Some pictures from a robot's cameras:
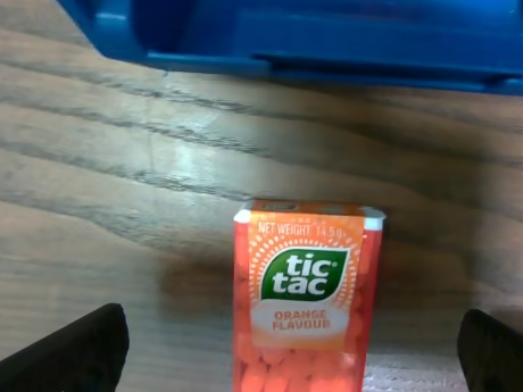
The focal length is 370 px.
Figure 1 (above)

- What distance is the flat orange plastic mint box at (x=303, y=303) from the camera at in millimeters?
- 96mm
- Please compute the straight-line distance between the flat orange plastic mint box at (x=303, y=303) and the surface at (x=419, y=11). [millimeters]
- 82mm
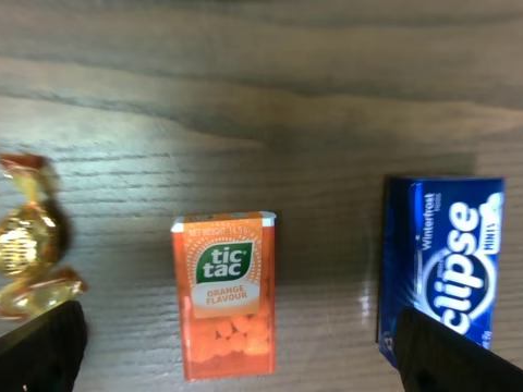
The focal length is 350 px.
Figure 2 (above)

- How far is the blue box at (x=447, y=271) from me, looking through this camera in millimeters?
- 135mm
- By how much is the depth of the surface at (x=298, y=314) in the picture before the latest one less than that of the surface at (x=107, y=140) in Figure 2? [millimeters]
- 34mm
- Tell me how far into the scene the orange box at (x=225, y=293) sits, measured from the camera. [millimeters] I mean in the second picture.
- 129mm
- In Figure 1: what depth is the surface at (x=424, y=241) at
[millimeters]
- 107mm
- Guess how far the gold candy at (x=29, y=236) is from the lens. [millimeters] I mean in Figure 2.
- 118mm
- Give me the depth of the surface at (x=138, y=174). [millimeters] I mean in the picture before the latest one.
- 110mm
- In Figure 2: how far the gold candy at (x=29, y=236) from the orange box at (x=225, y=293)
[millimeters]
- 73mm
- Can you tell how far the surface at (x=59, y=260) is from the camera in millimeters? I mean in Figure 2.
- 132mm
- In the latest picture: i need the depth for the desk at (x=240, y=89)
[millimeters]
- 139mm
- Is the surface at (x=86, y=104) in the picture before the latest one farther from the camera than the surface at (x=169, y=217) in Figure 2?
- Nope
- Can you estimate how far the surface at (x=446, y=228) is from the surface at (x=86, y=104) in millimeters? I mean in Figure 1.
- 111mm
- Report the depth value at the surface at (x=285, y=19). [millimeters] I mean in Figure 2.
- 140mm
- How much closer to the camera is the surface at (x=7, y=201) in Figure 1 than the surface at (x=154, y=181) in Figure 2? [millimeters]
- 22mm
